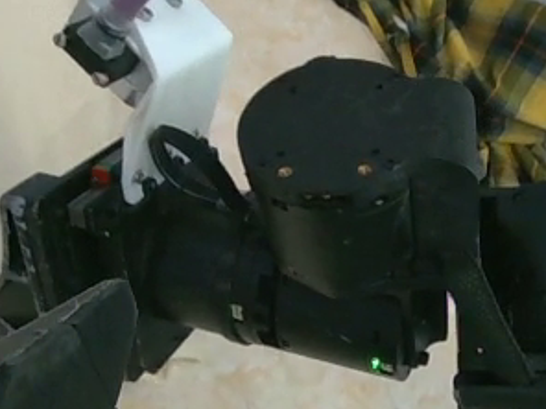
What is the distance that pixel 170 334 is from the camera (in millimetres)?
310

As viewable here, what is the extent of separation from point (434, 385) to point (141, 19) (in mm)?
503

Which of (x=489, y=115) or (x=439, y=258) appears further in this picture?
(x=489, y=115)

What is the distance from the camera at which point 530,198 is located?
10.15 inches

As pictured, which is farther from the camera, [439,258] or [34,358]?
[439,258]

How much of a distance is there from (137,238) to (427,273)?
0.363 ft

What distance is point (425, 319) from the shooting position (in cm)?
25.1

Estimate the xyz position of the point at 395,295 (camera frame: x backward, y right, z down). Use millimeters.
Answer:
(-238, 41, 30)

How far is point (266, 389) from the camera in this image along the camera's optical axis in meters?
0.548

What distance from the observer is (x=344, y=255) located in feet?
0.688

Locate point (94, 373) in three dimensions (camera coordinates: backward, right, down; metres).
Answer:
(-0.131, -0.031, 0.030)

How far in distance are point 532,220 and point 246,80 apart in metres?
0.472

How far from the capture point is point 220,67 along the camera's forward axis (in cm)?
27.8

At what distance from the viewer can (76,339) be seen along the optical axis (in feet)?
0.401

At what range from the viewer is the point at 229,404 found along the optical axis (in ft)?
1.717

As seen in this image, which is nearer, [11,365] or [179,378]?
[11,365]

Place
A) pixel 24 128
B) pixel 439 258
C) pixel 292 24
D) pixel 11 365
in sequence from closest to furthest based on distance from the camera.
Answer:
pixel 11 365 → pixel 439 258 → pixel 24 128 → pixel 292 24

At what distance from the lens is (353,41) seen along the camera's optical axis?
836 millimetres

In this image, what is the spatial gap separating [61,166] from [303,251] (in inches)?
12.65

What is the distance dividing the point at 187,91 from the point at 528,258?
13.7 cm

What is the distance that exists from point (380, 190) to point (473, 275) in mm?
48

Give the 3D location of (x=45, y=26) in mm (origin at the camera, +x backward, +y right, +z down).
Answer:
(-520, -159, -125)

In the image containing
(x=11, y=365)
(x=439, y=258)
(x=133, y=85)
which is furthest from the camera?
(x=133, y=85)
